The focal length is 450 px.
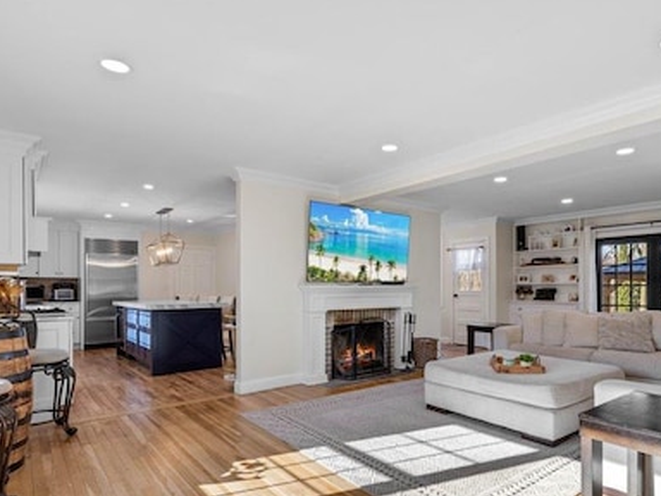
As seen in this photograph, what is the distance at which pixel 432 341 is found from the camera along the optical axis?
6153 mm

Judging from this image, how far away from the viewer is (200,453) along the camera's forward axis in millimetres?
3180

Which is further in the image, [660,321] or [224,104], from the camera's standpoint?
[660,321]

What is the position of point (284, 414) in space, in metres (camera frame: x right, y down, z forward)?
(-0.39, 1.52, 4.07)

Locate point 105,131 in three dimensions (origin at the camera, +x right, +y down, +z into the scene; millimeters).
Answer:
(-1781, -911, 4033)

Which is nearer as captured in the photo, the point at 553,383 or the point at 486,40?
the point at 486,40

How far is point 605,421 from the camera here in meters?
1.70

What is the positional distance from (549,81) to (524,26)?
69 centimetres

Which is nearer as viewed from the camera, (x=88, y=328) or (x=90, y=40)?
(x=90, y=40)

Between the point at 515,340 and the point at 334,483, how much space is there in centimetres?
364

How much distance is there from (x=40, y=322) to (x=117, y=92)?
2.74 meters

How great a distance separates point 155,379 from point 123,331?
2.23 metres

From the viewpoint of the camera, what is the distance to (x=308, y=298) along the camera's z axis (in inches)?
214

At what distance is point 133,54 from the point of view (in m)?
2.70

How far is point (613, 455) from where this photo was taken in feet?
7.16

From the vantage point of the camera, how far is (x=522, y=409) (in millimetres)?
3207

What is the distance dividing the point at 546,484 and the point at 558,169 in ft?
11.1

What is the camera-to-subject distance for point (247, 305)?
507 centimetres

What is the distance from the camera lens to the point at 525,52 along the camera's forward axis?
2446mm

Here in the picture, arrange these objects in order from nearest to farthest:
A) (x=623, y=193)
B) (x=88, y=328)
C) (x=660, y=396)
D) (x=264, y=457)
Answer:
(x=660, y=396) < (x=264, y=457) < (x=623, y=193) < (x=88, y=328)

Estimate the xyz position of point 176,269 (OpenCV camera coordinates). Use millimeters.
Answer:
(-3114, 512, 9882)

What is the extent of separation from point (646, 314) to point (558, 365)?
1.79 m

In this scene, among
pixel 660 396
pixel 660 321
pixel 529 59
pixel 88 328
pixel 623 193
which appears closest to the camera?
pixel 660 396
